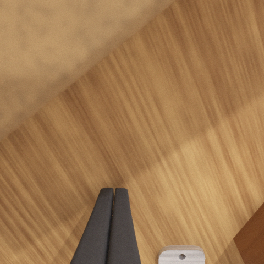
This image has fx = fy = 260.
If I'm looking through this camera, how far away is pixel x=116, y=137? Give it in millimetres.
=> 119
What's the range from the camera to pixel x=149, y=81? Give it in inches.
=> 4
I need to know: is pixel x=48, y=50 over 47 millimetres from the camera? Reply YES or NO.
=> NO
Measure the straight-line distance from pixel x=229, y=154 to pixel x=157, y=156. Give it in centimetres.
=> 3
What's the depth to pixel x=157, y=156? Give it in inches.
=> 5
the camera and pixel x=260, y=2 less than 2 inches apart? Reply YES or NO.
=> NO
